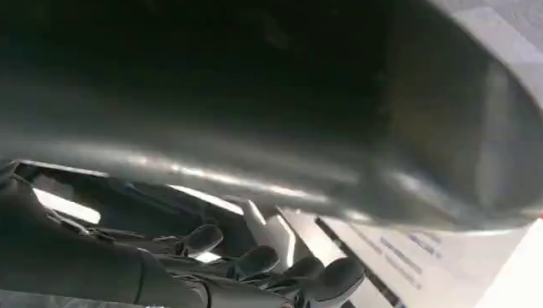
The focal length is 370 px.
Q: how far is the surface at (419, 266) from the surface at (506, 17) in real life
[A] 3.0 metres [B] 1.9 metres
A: B
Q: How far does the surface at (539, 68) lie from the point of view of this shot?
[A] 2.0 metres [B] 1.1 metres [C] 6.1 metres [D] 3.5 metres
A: A
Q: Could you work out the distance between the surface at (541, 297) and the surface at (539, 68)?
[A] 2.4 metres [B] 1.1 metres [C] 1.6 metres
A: C
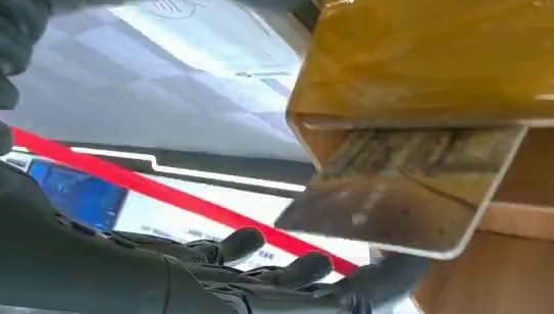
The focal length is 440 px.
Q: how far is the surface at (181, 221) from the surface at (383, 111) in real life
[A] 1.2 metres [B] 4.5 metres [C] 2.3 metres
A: B
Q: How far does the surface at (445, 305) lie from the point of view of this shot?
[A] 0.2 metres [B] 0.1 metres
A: A
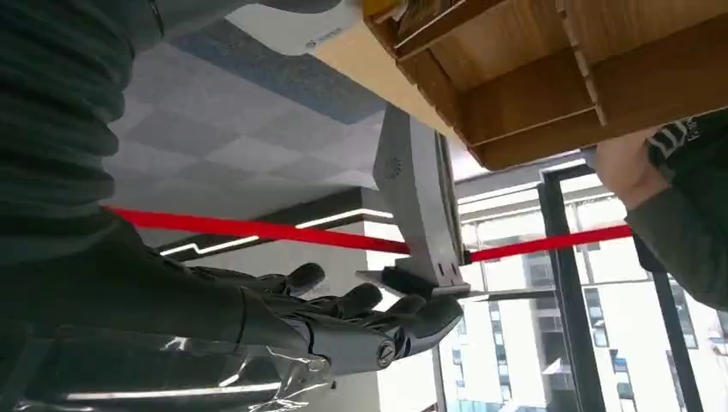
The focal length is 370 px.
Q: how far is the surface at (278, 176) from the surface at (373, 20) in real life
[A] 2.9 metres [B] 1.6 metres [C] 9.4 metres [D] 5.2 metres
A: A
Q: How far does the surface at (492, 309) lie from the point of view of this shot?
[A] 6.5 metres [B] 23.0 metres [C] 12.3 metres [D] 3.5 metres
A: D
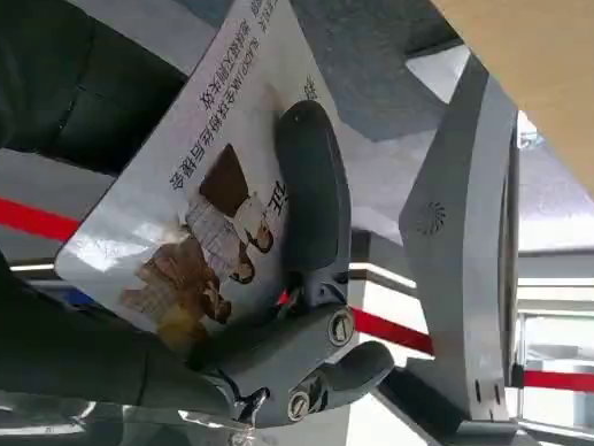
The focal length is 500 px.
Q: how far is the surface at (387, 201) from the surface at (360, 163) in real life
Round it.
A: 0.5 metres
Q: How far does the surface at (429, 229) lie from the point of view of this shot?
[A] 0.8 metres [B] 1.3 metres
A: B
